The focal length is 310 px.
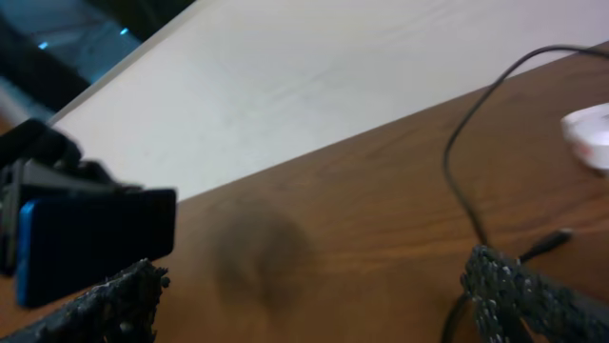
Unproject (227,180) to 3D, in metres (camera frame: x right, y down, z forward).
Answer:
(-0.187, 0.027, 0.784)

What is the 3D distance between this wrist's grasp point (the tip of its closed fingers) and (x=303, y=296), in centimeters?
27.2

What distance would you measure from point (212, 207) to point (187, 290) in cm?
25.0

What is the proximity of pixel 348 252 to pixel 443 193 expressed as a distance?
0.13 m

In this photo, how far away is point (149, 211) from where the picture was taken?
305 millimetres

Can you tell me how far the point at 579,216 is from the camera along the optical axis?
0.845 feet

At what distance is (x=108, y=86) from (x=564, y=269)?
2.817ft

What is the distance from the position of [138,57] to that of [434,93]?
609mm

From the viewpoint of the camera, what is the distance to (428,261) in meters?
0.30

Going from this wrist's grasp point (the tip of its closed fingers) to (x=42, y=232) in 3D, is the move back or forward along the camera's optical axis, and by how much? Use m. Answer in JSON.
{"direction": "forward", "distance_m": 0.112}

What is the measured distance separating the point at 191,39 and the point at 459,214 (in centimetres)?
56.5

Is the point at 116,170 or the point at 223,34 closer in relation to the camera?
the point at 223,34

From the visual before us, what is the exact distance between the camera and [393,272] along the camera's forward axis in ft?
1.02

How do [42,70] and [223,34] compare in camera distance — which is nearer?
[223,34]

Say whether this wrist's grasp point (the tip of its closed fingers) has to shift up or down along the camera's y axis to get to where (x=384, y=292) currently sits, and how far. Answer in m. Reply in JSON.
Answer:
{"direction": "down", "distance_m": 0.083}

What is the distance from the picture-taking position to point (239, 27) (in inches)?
22.47

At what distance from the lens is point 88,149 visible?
85.7cm

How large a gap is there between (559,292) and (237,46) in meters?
0.61

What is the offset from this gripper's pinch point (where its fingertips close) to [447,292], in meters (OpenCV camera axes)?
(0.126, 0.070, 0.169)

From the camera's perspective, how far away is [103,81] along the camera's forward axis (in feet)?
2.37

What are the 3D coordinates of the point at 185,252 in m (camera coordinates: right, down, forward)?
(-0.221, 0.157, 0.584)

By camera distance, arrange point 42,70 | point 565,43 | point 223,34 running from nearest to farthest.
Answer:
point 565,43 → point 223,34 → point 42,70

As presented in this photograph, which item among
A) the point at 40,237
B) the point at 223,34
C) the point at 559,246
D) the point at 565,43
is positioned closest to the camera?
the point at 40,237

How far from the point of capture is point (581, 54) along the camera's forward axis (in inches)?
17.61

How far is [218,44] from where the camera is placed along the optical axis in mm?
598

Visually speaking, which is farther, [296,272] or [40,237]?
[296,272]

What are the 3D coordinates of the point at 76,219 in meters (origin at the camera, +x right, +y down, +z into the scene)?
(-0.169, 0.037, 0.230)
